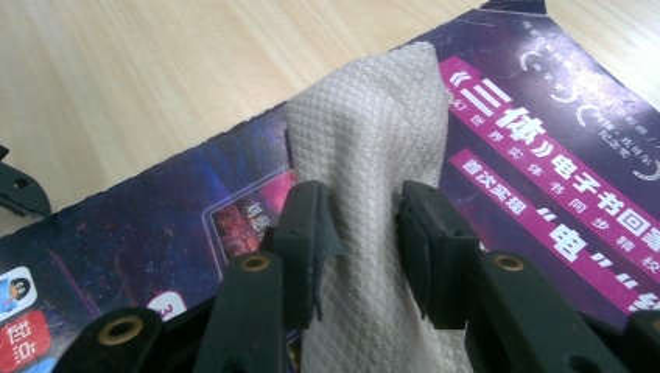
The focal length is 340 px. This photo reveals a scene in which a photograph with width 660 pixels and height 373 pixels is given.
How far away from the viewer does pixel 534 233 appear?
0.12m

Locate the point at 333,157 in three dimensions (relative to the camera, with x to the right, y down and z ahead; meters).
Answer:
(0.001, -0.008, 0.096)

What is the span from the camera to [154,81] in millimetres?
143

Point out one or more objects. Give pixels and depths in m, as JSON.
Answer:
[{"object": "folded white cloth", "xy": [374, 156], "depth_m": 0.092}, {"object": "magazine", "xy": [545, 156], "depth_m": 0.132}]

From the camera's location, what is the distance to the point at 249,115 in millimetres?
139

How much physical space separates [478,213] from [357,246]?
0.06m

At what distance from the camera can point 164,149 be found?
0.422 ft

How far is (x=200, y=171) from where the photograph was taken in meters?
0.12

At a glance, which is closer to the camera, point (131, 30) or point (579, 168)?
point (579, 168)

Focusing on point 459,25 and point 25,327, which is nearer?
point 25,327

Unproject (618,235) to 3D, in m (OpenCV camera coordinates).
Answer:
(0.104, 0.018, 0.120)

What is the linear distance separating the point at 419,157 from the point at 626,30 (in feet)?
0.58

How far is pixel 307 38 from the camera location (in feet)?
0.53

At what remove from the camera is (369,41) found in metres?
0.16

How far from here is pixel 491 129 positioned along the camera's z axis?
13.6 cm

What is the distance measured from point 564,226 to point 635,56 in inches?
4.95

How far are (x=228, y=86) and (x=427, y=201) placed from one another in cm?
10.2

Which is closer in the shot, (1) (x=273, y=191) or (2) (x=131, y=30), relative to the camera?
(1) (x=273, y=191)
